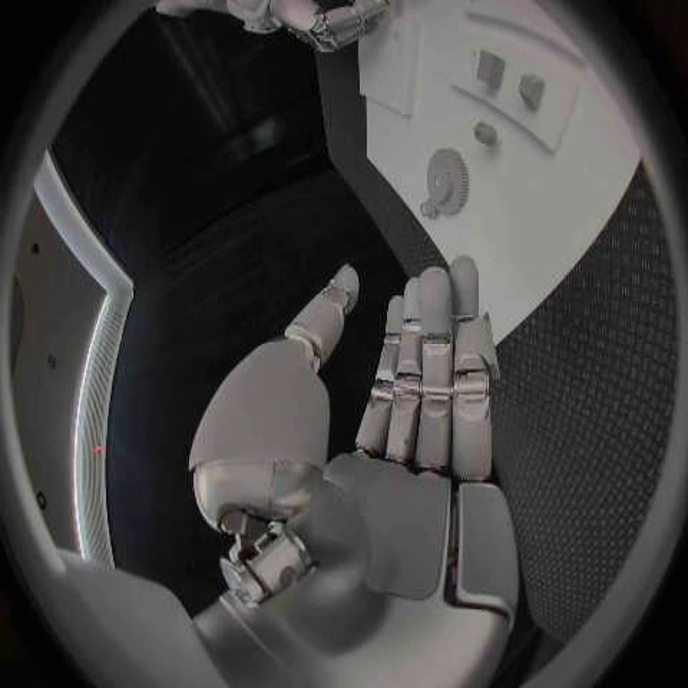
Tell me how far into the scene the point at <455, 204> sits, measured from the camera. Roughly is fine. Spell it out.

Seventeen centimetres.

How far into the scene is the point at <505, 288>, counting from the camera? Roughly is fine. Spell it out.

Sixteen centimetres.

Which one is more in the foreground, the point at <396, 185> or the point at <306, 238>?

The point at <396, 185>.

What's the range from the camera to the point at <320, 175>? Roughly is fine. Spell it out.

Ninety-two centimetres.

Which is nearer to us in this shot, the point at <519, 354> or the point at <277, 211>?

The point at <519, 354>.

